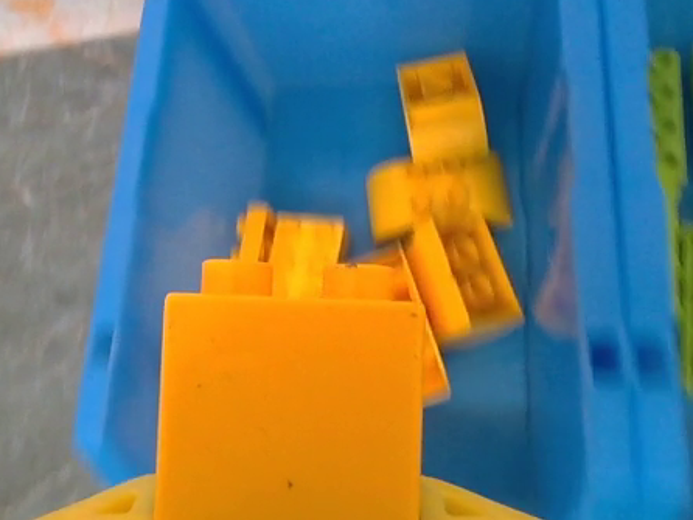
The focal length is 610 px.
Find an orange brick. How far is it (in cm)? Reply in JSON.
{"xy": [289, 458], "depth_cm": 7.3}
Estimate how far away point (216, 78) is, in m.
0.260
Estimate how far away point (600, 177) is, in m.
0.163
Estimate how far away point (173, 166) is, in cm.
22.4
